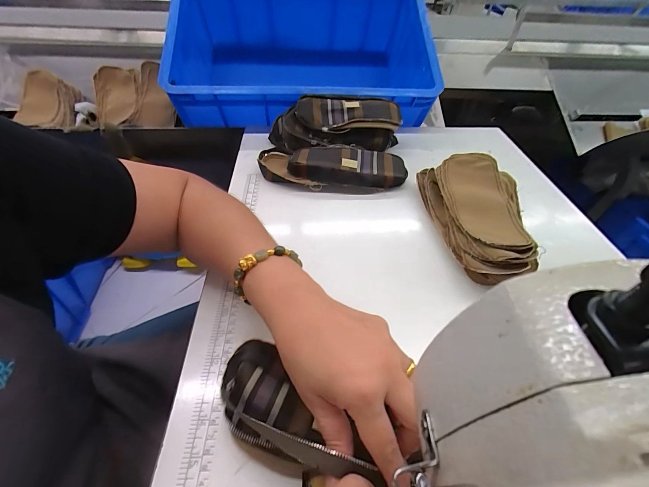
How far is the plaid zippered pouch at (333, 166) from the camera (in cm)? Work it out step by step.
Opposite edges: (258, 165), (407, 169)
Physical span ≈ 24.3 cm
Span in the image = √((407 - 258)² + (169 - 165)²) = 149 px
Focal length ≈ 300 px
Depth = focal length · physical span / span in the image = 300 · 24.3 / 149 = 48.9 cm
